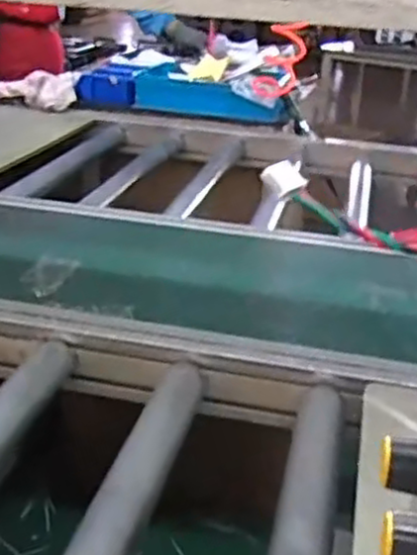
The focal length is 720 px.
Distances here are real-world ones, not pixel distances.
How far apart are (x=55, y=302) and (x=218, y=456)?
0.800 metres

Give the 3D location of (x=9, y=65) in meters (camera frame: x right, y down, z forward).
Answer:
(-0.658, -0.701, 2.352)

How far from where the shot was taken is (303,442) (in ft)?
2.195

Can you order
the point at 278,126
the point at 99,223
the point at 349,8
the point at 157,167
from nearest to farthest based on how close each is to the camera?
the point at 349,8 → the point at 99,223 → the point at 157,167 → the point at 278,126

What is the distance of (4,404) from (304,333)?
33.2 centimetres

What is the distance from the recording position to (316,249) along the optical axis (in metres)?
1.030

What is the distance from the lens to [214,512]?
59.69 inches

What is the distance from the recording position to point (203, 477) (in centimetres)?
153.0

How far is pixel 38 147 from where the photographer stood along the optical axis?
64.06 inches

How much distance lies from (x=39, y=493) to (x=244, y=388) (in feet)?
3.171

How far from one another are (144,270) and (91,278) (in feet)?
0.473

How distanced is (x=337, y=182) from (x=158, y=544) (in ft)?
2.977

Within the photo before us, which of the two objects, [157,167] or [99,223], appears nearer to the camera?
[99,223]

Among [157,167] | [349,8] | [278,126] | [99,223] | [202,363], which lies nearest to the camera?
[349,8]

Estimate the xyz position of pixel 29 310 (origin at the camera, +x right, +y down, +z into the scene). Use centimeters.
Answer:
(-20.4, 3.6, 82.9)

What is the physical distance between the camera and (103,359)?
0.811 meters

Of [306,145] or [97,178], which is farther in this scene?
[97,178]

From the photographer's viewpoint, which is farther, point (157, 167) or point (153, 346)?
point (157, 167)

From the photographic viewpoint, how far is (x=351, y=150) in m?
1.637

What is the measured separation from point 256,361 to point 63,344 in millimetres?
214

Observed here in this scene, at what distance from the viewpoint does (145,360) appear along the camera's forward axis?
0.800 metres

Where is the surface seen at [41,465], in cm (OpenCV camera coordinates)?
(-36.2, 40.6, 160.2)

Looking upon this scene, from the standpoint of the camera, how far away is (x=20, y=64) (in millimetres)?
2377
